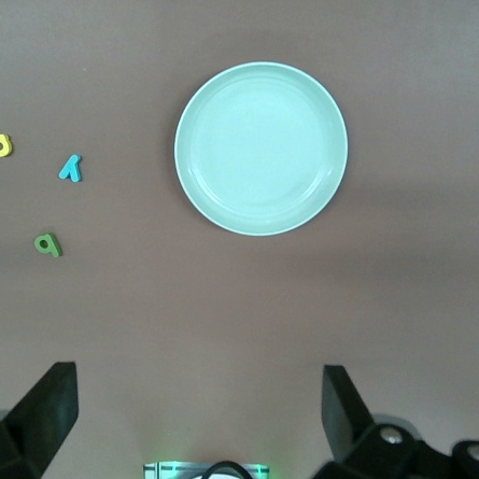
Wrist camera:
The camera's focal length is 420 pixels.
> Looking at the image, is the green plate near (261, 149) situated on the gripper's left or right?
right
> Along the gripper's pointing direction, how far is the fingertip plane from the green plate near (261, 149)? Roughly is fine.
about 14 in
